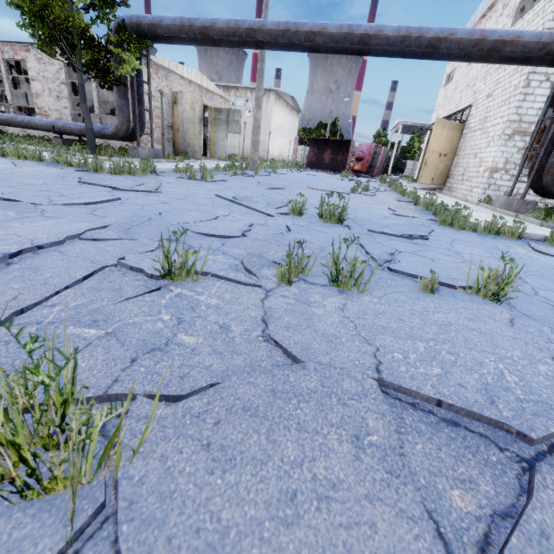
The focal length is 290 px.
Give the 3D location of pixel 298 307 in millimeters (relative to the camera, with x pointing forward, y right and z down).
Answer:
(2071, 161, 225)

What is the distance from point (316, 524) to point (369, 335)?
3.63 ft

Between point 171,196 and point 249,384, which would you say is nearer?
point 249,384

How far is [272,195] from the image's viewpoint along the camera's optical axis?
25.4 feet

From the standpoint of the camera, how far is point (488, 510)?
934mm

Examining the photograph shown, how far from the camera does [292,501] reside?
2.82ft

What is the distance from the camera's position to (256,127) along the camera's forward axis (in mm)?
15599

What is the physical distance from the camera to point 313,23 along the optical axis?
990 centimetres

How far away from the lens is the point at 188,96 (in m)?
17.9

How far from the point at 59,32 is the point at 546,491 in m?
16.0

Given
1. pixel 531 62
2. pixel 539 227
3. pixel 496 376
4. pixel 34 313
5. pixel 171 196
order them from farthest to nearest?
pixel 531 62 → pixel 539 227 → pixel 171 196 → pixel 34 313 → pixel 496 376

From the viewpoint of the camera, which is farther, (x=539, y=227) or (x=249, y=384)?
(x=539, y=227)

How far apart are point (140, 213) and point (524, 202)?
1228 cm

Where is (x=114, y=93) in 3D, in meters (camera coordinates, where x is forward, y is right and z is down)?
(12.48, -6.99, -7.92)

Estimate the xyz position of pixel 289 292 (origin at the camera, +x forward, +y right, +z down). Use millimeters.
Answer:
(2287, 99, 127)

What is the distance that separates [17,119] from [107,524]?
20.0m

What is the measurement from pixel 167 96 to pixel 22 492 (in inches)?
866

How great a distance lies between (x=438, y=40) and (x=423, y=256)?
9681 millimetres

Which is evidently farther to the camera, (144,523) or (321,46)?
(321,46)

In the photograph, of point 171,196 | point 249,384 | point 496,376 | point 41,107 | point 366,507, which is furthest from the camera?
point 41,107

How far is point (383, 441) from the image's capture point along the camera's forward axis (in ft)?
3.54

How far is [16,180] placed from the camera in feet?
17.3

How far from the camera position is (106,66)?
37.0 ft
